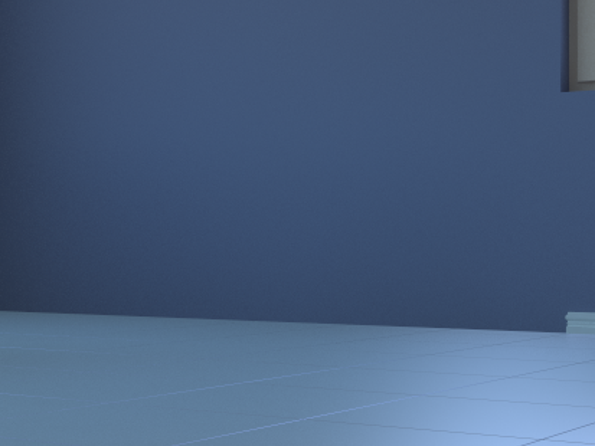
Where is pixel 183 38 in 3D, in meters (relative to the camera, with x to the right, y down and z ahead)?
(-0.40, -0.65, 4.57)

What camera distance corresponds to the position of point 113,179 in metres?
4.76

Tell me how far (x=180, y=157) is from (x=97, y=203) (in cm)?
43

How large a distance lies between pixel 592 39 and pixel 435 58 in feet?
1.68

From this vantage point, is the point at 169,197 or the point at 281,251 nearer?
the point at 281,251

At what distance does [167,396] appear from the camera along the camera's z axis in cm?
222

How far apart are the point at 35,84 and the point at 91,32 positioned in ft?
1.12

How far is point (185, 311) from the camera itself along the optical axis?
14.9ft

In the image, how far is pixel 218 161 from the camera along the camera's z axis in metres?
4.47

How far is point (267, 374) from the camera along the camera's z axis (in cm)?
257

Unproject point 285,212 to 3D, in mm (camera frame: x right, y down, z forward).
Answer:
(-36, -36, 4305)

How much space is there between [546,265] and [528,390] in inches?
60.6

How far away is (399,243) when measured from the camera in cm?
405

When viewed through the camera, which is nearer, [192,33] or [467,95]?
[467,95]

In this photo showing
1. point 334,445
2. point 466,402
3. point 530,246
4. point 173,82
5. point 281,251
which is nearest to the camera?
point 334,445

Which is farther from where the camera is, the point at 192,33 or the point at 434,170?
the point at 192,33

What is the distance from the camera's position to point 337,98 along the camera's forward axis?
13.7 ft

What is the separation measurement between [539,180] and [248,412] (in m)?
1.98

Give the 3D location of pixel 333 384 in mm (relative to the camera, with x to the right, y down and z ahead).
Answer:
(68, 301, 2376)

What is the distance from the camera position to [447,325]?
12.9 feet

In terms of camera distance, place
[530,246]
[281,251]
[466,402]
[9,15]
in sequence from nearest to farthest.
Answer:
[466,402]
[530,246]
[281,251]
[9,15]

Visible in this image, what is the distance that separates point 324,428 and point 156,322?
99.1 inches

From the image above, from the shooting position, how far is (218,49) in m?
4.48
